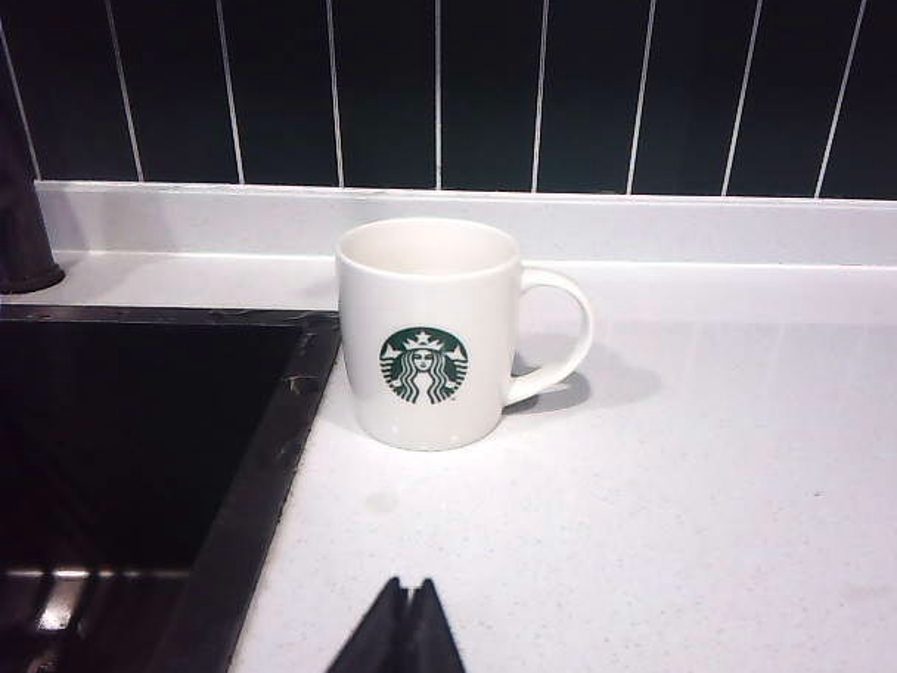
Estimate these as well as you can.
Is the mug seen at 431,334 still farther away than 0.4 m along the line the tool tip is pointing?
No.

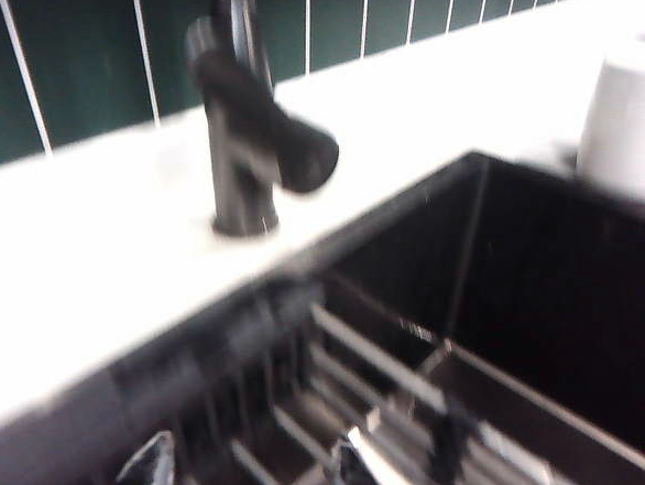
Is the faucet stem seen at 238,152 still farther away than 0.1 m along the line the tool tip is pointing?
Yes.

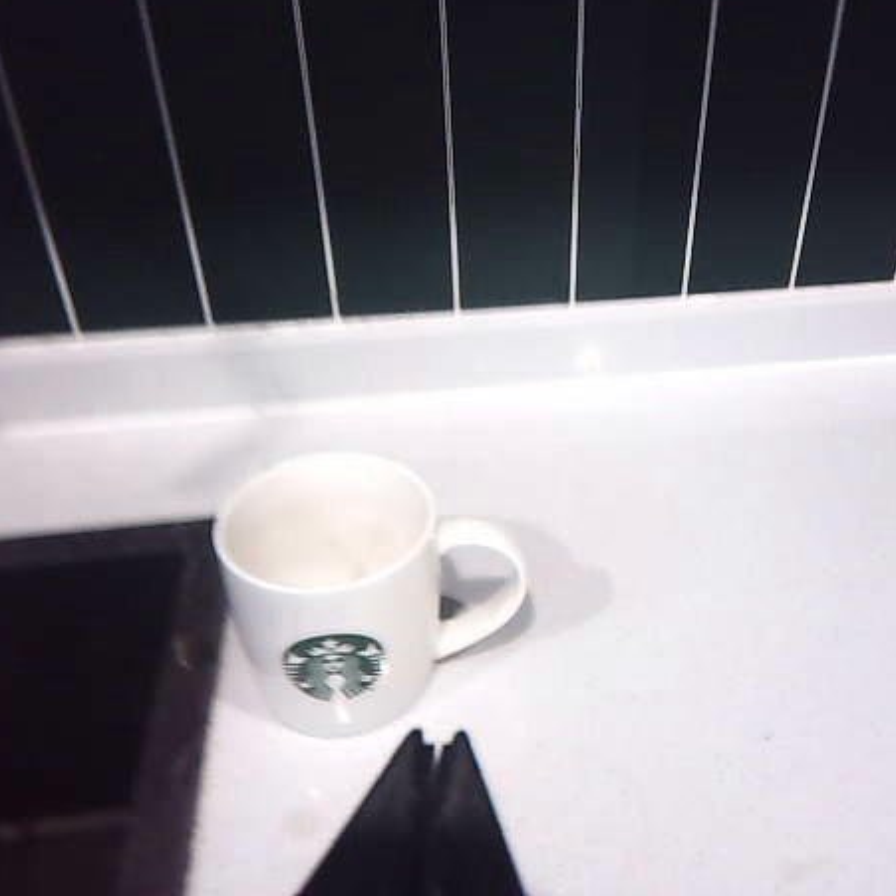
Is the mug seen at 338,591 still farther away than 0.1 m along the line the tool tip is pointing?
Yes.

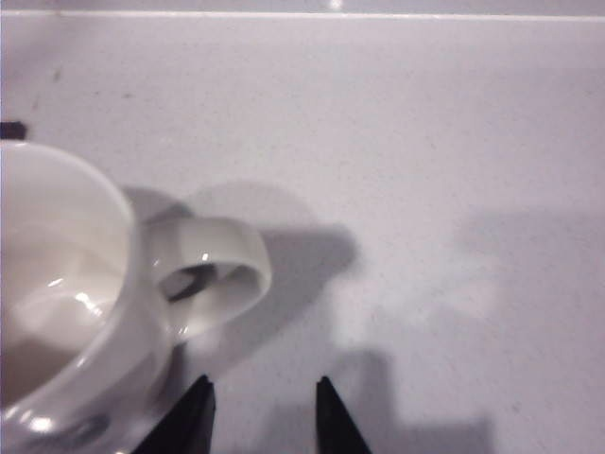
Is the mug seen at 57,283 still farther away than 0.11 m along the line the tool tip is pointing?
No.

